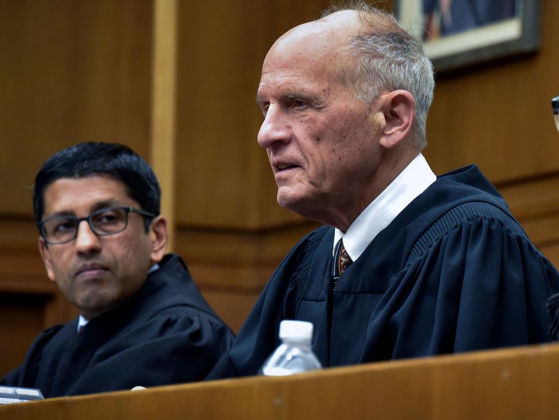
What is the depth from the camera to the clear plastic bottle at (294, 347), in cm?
262.6
